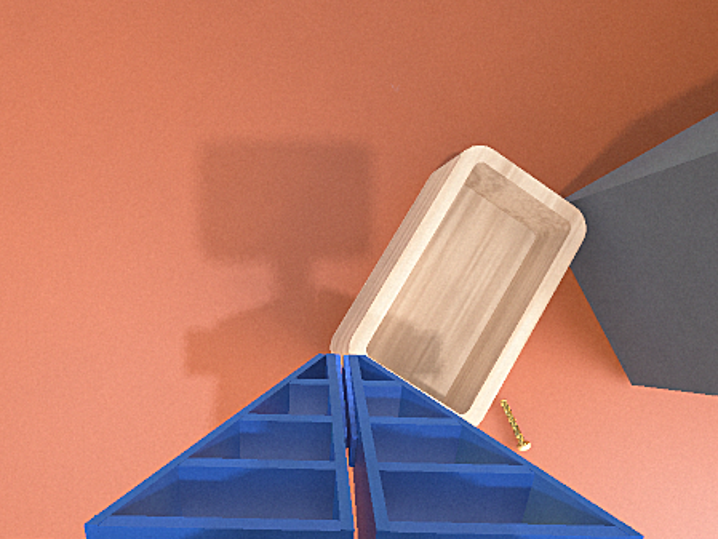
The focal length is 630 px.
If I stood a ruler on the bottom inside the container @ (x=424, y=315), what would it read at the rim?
27 mm
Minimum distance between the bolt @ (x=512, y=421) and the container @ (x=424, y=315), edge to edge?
18 mm
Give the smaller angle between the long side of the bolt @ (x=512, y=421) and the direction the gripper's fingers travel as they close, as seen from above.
63 degrees
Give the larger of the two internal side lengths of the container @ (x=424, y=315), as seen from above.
88 mm
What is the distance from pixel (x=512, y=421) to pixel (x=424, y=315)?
61 mm
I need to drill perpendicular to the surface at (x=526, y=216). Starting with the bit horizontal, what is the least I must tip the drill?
1 degree
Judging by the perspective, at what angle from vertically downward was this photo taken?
15 degrees
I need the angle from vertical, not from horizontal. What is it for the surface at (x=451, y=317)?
90 degrees
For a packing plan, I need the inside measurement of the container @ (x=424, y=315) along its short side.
47 mm
